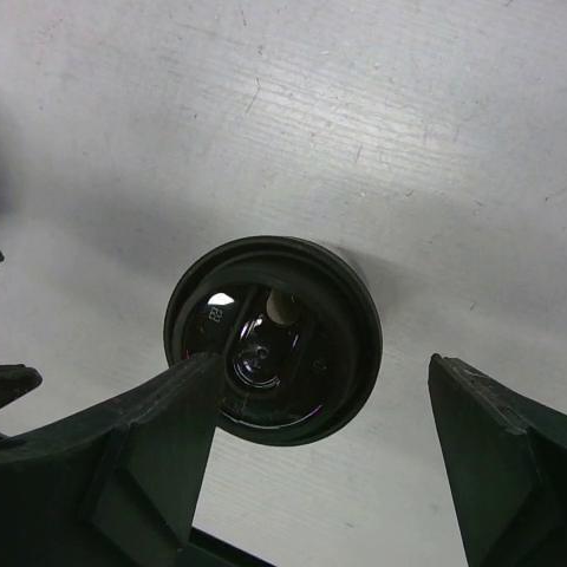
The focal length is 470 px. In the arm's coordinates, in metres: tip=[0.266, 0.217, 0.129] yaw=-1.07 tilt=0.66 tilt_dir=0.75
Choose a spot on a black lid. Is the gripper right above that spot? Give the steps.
Black lid: pixel (277, 304)
Going straight down, the gripper lands at: (326, 324)
Gap right in the picture ~ -0.019 m
Gap up in the picture ~ 0.006 m
Picture right, in the arm's axes = (cos(yaw), sin(yaw)) = (cos(-1.07), sin(-1.07)) = (0.480, -0.877)
Picture up, in the arm's axes = (-sin(yaw), cos(yaw)) = (0.877, 0.480)
Move = gap right * picture right + gap up * picture up = -0.019 * (0.480, -0.877) + 0.006 * (0.877, 0.480) = (-0.004, 0.020) m
New position = tip + move = (0.266, 0.217) + (-0.004, 0.020) = (0.262, 0.237) m
Distance to move = sqrt((-0.004)**2 + 0.020**2) = 0.02040 m
Lined up (within 0.02 m)? 0.02040 >= 0.02, so no
